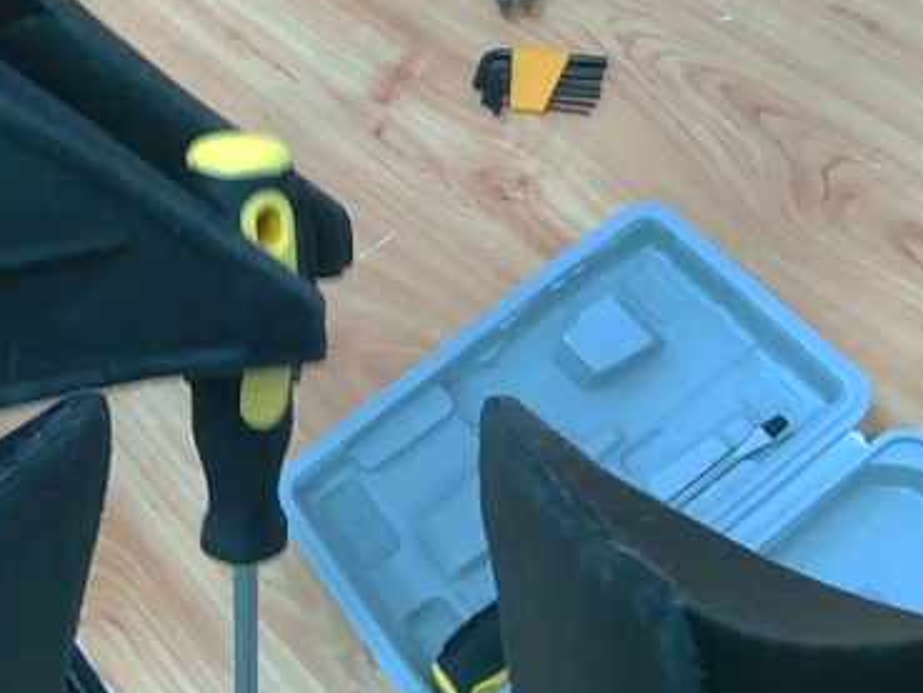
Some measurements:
1. For someone standing behind the camera and looking the same way, is the yellow-and-black screwdriver seen at column 243, row 168 to their right or left?
left
2. Does the yellow-and-black screwdriver seen at column 243, row 168 appear somewhere other than left of the photo's centre?
no
